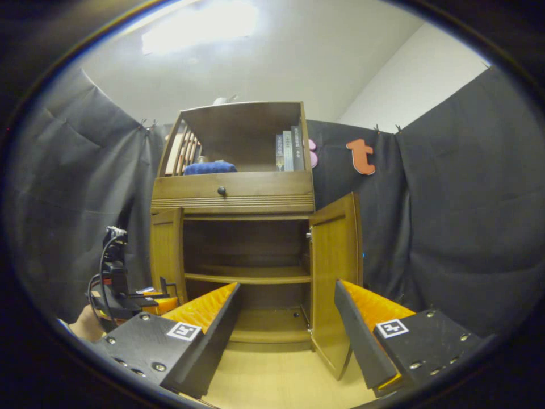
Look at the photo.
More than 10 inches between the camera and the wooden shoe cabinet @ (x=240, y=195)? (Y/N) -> Y
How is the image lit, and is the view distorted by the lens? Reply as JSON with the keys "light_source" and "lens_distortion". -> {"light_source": "bright ceiling light", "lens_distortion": true}
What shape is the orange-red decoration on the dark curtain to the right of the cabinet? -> Like a lowercase letter t
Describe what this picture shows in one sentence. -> A wide-angle view past two black and orange gripper fingers shows a wooden cabinet with its two lower doors open, books and a blue item in its upper section, and dark curtains around it.
